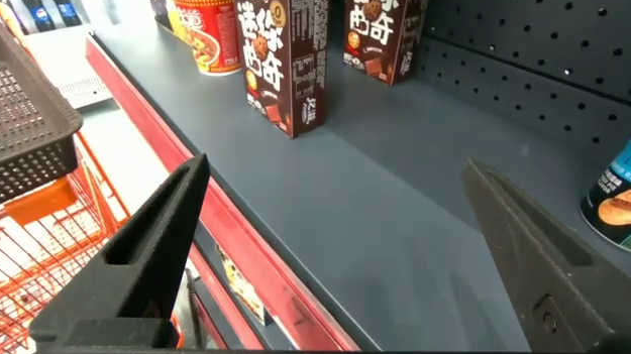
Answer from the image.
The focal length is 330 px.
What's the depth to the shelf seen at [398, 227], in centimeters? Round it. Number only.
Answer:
27
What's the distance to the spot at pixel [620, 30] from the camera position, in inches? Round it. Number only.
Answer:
11
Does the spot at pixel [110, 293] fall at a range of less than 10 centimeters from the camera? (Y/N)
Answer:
Y.
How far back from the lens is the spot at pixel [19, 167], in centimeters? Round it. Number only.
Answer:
42
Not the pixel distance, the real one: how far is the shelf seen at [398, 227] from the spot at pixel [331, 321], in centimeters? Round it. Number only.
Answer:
9
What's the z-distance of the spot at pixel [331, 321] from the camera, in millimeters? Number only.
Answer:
215
